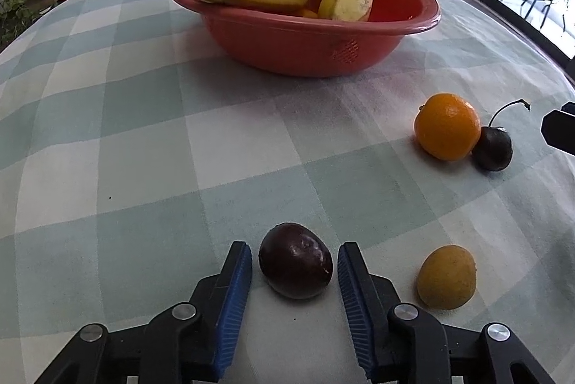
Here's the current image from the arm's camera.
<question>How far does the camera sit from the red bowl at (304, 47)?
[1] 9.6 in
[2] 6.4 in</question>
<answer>[2]</answer>
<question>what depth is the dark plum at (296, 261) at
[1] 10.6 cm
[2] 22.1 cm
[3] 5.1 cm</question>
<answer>[1]</answer>
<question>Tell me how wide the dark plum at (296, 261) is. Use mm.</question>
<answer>30 mm.</answer>
